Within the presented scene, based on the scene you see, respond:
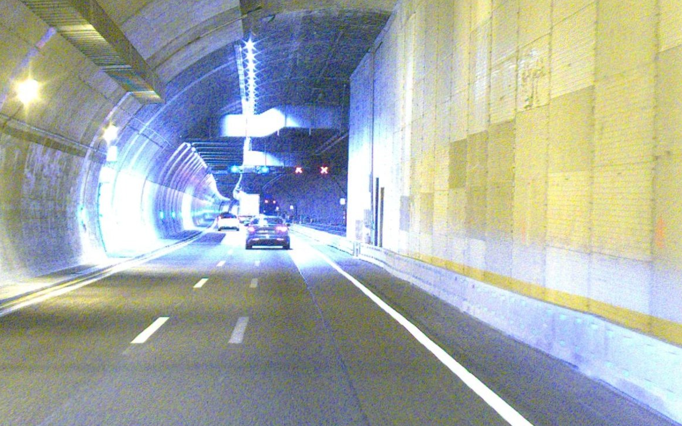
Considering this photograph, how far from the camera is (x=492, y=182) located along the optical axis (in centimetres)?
3830

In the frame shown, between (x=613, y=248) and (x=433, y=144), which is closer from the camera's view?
(x=613, y=248)

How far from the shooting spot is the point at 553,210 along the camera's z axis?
2918 centimetres

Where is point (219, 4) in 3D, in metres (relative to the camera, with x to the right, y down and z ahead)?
(-3.05, -5.17, 50.08)

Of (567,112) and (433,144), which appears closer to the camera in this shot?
(567,112)

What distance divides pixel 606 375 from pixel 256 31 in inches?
1746

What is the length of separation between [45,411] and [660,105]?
8.09 m

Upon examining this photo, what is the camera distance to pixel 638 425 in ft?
48.4

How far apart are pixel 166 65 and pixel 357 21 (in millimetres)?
14756

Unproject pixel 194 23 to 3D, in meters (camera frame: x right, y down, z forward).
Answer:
(-3.75, -4.80, 51.27)

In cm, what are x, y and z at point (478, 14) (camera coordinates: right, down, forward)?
(291, -415, 4238)

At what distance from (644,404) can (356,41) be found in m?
61.9

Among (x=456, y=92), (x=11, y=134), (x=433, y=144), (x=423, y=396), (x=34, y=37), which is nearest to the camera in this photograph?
(x=423, y=396)

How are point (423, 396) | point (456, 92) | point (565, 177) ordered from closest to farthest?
point (423, 396)
point (565, 177)
point (456, 92)

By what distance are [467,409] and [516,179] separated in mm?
18391

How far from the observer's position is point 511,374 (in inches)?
764

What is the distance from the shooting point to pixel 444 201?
50.0 metres

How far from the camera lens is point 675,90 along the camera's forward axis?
19914 millimetres

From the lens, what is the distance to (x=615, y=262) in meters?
23.3

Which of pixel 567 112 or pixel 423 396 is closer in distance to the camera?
pixel 423 396

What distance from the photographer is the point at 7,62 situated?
113ft

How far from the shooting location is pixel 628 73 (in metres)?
22.9

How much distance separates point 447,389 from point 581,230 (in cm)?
889
